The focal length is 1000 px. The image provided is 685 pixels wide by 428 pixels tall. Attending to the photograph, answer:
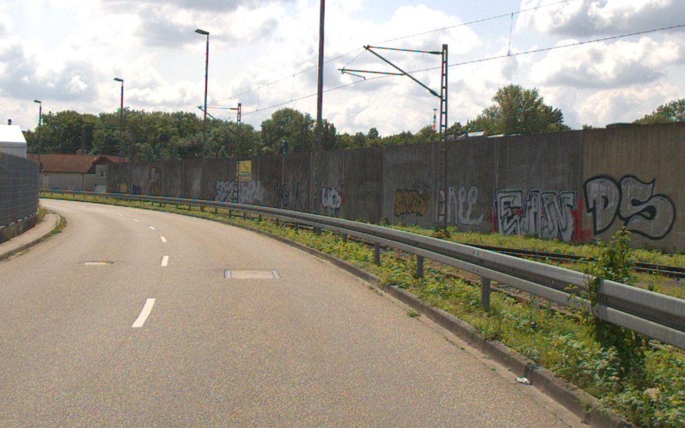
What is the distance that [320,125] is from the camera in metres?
29.0

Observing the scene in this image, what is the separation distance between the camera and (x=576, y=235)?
1453 inches

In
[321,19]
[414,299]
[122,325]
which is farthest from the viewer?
[321,19]

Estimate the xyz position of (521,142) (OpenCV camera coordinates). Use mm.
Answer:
(7206, -2749, 40505)

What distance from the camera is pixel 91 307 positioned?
518 inches

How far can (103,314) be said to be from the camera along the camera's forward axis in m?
12.8

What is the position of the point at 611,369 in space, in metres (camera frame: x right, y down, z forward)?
(2.01, 1.11, 7.54)

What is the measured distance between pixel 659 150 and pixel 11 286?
23199 mm

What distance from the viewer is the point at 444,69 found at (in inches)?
1631

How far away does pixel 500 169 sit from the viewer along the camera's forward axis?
41.9m

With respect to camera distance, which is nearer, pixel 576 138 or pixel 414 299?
pixel 414 299

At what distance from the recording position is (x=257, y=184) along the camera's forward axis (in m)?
76.3

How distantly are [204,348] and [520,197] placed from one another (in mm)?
31749

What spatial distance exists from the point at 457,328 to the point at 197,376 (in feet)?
12.0

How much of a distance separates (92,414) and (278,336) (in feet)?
12.9

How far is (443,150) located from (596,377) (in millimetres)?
39573

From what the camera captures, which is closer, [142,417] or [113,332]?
[142,417]

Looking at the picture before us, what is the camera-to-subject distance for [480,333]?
10.0m

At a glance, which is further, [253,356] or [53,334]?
[53,334]

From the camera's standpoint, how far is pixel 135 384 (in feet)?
26.5

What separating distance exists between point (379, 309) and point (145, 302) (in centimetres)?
333

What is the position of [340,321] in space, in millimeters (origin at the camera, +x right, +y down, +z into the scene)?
(-23, 1226, 12085)

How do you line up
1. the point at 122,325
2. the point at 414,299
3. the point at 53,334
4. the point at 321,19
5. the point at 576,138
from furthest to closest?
the point at 576,138 > the point at 321,19 > the point at 414,299 > the point at 122,325 > the point at 53,334
